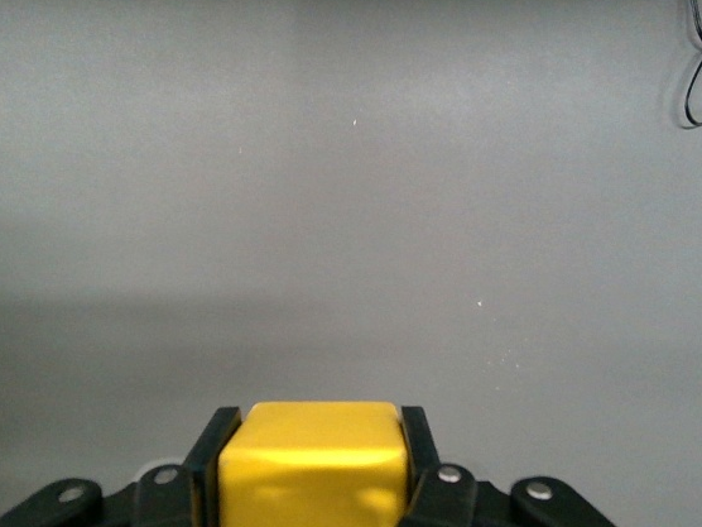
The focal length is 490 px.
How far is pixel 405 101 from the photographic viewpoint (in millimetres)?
494

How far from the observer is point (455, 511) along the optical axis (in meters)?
0.099

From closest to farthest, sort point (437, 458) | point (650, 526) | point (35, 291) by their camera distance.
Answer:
point (437, 458), point (35, 291), point (650, 526)

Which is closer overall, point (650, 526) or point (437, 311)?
point (437, 311)

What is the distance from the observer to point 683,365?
0.542 metres

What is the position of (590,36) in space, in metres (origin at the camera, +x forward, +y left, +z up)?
(0.477, -0.233, 0.221)

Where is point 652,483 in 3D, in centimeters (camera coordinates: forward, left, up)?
(57.2, -35.2, -25.7)

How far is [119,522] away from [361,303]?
436 mm

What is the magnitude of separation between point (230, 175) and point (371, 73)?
7.01 inches

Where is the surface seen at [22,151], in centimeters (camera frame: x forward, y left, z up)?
(51.3, 35.3, 12.0)

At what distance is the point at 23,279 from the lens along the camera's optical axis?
1.778ft

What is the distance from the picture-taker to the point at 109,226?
527 mm

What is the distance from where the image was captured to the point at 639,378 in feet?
1.792

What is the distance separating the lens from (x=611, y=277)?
52.4 centimetres

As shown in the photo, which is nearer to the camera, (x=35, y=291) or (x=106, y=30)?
(x=106, y=30)

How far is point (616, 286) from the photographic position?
525 mm

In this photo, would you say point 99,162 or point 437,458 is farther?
point 99,162

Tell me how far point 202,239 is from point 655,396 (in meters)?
0.533

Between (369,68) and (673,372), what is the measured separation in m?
0.467

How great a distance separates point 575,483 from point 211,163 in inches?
21.74

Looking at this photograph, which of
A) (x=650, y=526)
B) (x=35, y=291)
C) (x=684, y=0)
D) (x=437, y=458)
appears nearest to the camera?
(x=437, y=458)

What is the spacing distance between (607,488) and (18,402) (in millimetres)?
709

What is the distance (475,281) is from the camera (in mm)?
528
